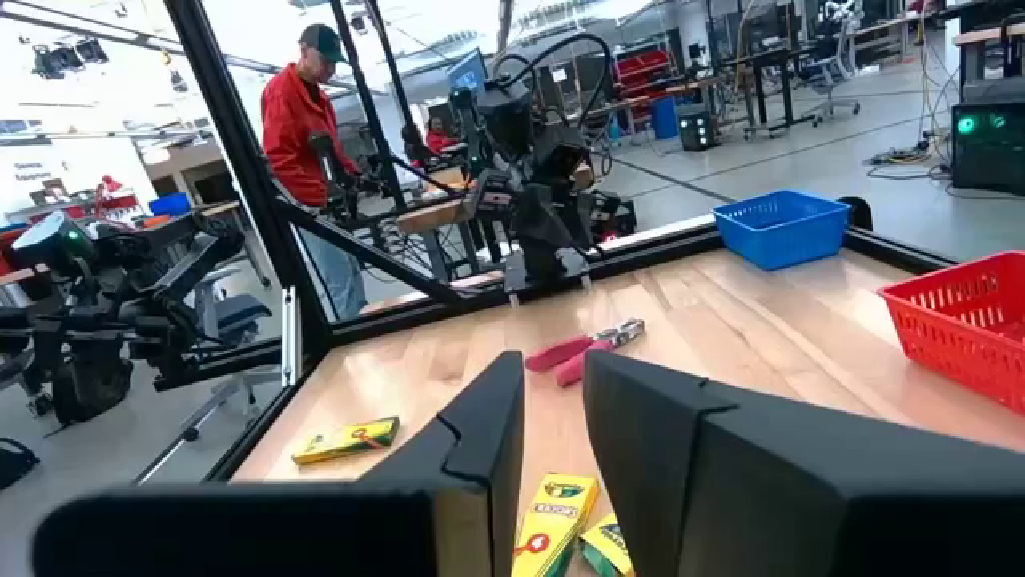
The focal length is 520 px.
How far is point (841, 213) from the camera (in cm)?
59.2
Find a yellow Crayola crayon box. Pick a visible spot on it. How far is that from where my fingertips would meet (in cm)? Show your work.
Where the fingertips would meet: pixel (563, 375), depth ≈ 10.9 cm
Yellow Crayola crayon box: pixel (361, 438), depth ≈ 49.2 cm
Ahead = object depth - fingertip depth = 49.2 - 10.9 = 38.3 cm
Right of the fingertips ≈ -15.4 cm
Down from the fingertips ≈ 12.5 cm
Total distance = √(ahead² + right² + down²) = √(38.3² + (-15.4)² + 12.5²) = 43.1 cm
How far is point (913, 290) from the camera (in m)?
0.400
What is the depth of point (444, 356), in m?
0.649
